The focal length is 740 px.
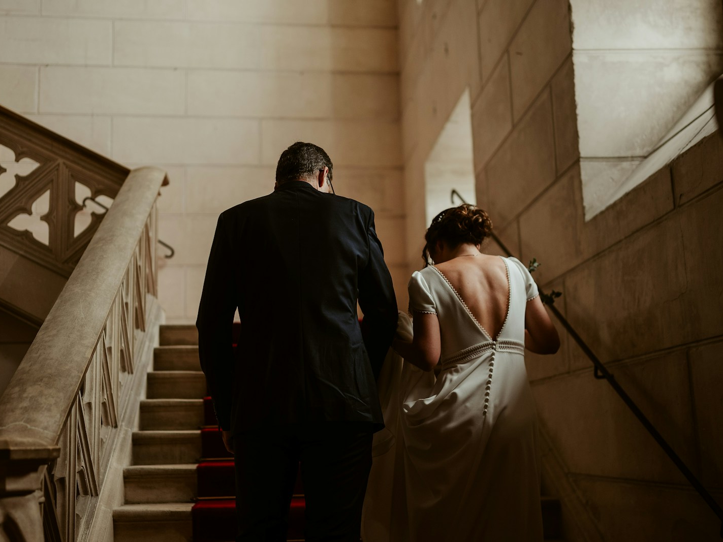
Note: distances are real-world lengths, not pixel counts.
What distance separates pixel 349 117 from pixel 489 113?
122 inches

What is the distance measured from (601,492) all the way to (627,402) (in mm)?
625

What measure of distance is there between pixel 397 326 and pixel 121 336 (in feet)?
7.20

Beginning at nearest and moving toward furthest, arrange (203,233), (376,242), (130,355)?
(376,242) < (130,355) < (203,233)

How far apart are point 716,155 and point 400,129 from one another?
222 inches

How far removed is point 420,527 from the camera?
2.50 m

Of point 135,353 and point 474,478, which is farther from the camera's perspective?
point 135,353

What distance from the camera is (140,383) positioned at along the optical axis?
4407 mm

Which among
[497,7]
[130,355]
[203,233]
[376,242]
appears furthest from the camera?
[203,233]

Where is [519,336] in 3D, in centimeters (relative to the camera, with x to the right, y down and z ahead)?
(56, 23, 263)

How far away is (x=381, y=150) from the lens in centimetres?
803

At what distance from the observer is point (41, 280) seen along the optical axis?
493 centimetres

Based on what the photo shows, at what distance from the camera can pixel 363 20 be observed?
8251 millimetres

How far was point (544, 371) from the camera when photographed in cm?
413

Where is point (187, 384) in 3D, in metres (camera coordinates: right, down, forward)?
(-1.09, 0.71, 4.62)

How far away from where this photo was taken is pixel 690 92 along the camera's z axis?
3.75 meters

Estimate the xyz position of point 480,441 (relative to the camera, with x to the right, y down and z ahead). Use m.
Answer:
(0.39, 0.56, 2.46)

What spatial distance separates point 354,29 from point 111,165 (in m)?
4.02

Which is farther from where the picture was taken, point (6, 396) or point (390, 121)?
point (390, 121)

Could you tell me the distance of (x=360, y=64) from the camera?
8164 mm

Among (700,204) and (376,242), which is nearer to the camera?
(376,242)

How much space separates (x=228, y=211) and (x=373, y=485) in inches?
46.9

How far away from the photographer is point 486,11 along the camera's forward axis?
529cm
